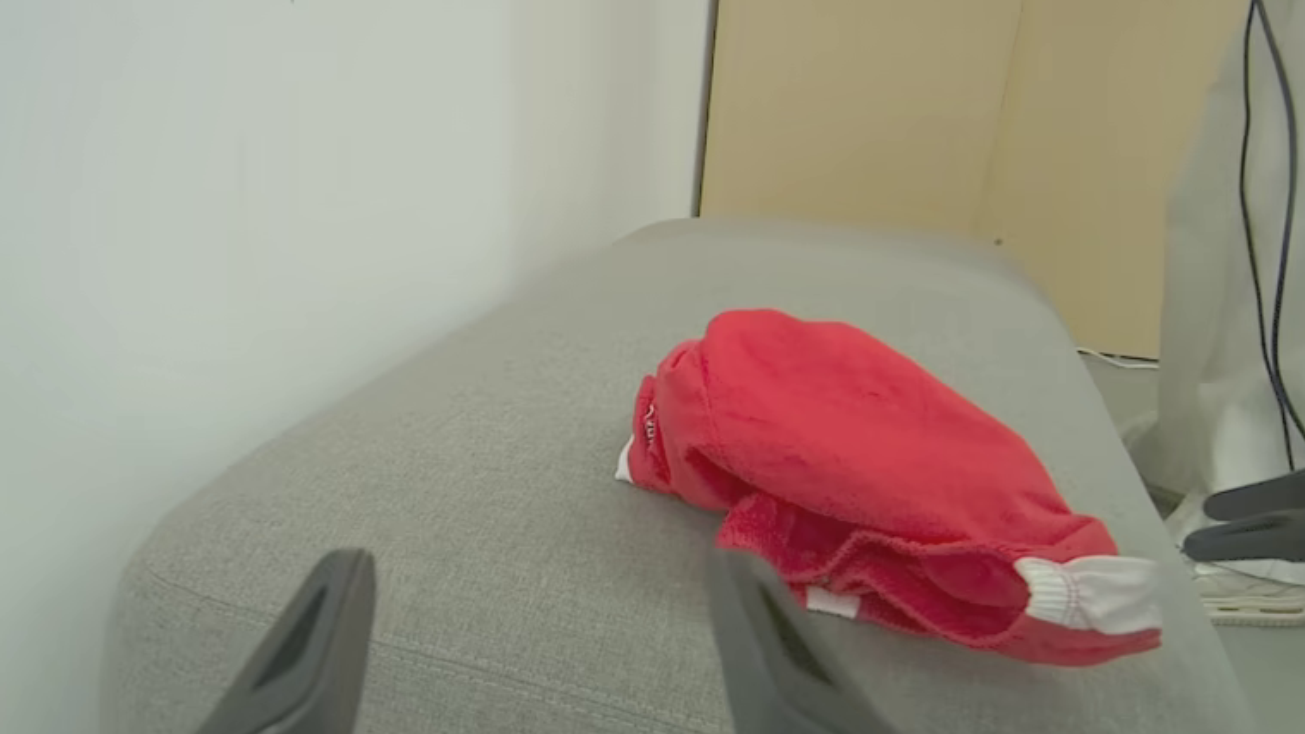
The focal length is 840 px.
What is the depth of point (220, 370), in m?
0.611
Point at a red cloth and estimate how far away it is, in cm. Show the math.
Pixel: (881, 490)
Opposite edges: (851, 594), (967, 400)
Size in the image = sqrt((967 - 851)^2 + (594 - 400)^2) = 226 px
Physical size ≈ 8.7 cm
Depth = focal length * physical size / size in the image = 840 * 8.7 / 226 = 32.3 cm
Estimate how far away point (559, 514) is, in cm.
39.2
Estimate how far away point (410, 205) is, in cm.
77.9
